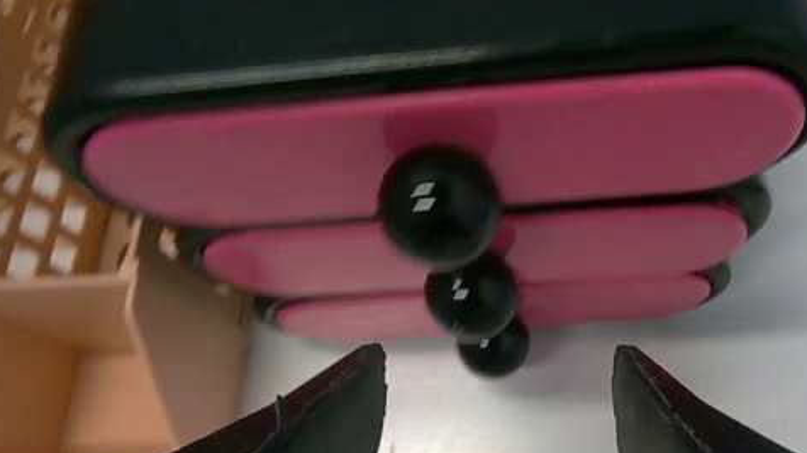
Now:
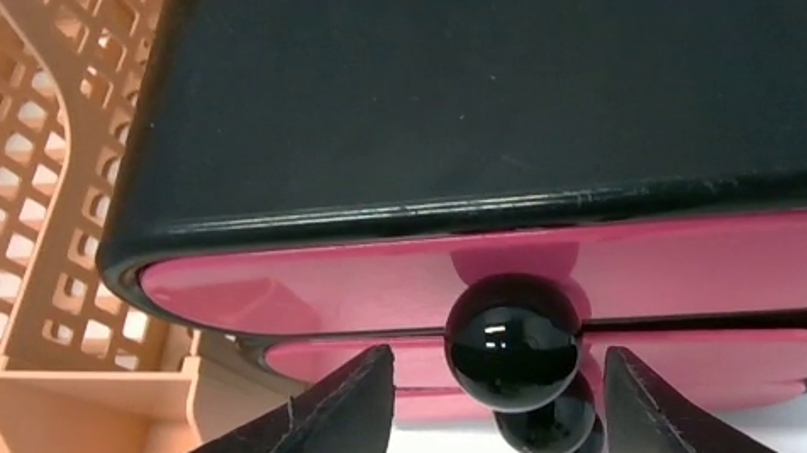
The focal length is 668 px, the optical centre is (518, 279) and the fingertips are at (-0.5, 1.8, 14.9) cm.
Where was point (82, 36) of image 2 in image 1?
out of view
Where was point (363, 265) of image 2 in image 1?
[300, 133]
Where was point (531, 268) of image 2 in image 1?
[454, 137]
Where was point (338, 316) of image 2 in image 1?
[275, 199]
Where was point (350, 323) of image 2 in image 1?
[285, 208]
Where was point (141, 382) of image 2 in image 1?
[77, 288]
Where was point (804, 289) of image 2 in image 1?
[697, 165]
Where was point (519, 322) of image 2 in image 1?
[445, 180]
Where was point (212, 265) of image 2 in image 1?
[156, 131]
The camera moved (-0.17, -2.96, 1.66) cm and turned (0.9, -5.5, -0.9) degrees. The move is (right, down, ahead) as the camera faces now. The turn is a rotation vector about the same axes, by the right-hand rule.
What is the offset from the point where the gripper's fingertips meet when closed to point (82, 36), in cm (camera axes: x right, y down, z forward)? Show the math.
Same point in image 1: out of view, so can't triangulate
Depth ≈ 28.5 cm
Right of the camera ≈ -18.9 cm
Down from the camera ≈ -10.5 cm
Offset = (right, down, depth) - fingertips = (-18.9, -10.5, 28.5) - (-0.5, 1.8, 14.9) = (-18.4, -12.3, 13.6) cm
Between the fingers? no
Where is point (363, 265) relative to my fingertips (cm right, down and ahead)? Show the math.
Same point in image 1: (300, 133)
Lens distortion: small
Without the rotation = (300, 133) rotated by (-0.9, 5.5, 0.9) degrees = (372, 145)
Shift in y = 145 - 265 = -120 px
Pixels from centre = 145 - 279 = -134 px
Depth = (focal length * move down - pixels from centre * move ahead) / shift = (668 * (-2.96) - (-134) * 1.66) / (-120) = (-1977.28 - (-222.44)) / (-120) = -1754.84 / (-120) = 14.6 cm
Right of the camera = (x - centre x) * depth / focal length = (363 - 518) * 14.6 / 668 = -3.4 cm
Down from the camera = (y - centre y) * depth / focal length = (265 - 279) * 14.6 / 668 = -0.3 cm
Offset = (right, down, depth) - fingertips = (-3.4, -0.3, 14.6) - (-0.5, 1.8, 14.9) = (-2.9, -2.1, -0.3) cm
Between the fingers? maybe
